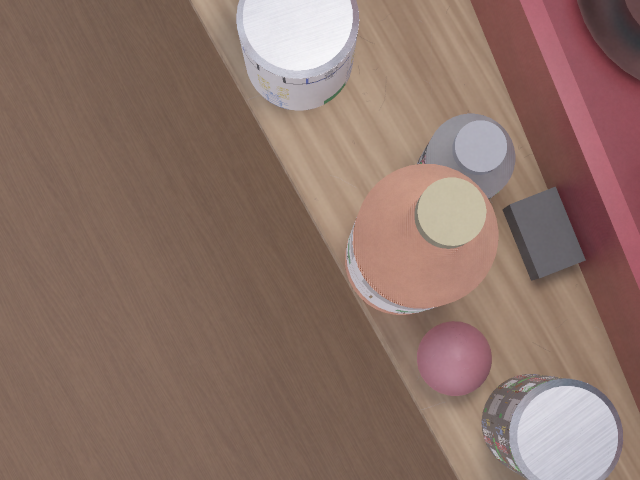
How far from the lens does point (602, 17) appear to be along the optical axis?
835mm

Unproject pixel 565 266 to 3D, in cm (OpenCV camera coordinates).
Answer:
(16.1, 1.7, 80.6)

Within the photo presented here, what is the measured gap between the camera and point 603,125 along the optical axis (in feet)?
2.762

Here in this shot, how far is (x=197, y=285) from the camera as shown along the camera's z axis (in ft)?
5.205

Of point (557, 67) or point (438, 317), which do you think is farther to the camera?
point (438, 317)

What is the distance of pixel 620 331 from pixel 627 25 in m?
0.211

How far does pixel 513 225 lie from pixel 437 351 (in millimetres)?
104

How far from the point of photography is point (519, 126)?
0.844 m

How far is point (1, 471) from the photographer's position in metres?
1.564

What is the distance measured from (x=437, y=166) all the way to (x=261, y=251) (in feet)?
3.124

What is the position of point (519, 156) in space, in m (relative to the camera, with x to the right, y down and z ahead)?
(0.137, -0.057, 0.843)

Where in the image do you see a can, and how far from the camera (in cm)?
(552, 428), 70.6 cm

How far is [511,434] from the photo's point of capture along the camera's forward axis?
2.325 feet

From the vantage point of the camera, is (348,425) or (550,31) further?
(348,425)

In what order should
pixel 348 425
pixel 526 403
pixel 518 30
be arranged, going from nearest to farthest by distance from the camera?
1. pixel 526 403
2. pixel 518 30
3. pixel 348 425

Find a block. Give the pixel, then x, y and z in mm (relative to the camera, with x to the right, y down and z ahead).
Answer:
(543, 234), at (147, -4, 807)

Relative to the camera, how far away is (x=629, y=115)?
2.765 feet

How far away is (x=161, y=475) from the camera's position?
156.6 centimetres

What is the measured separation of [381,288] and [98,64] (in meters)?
1.047
